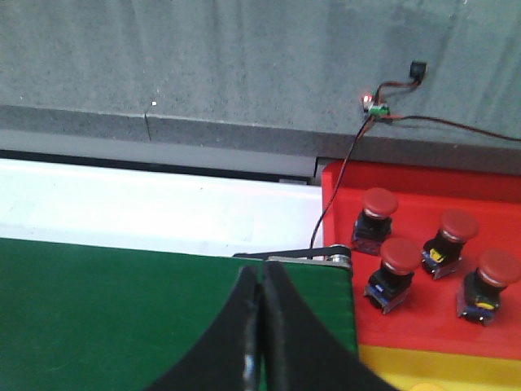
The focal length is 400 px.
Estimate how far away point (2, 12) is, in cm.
72.3
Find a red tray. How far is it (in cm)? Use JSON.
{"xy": [424, 323], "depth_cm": 40.1}
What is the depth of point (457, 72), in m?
0.607
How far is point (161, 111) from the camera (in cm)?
50.5
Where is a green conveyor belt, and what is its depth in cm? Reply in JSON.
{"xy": [96, 318], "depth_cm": 32.6}
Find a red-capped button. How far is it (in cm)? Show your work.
Position in the image: (400, 254)
Endpoints: (381, 256), (421, 256)
Apparent size = 421 - 381 = 40 px
Physical size ~ 3.6 cm
Distance from the camera = focal length * physical size / apparent size = 400 * 3.6 / 40 = 36.0 cm
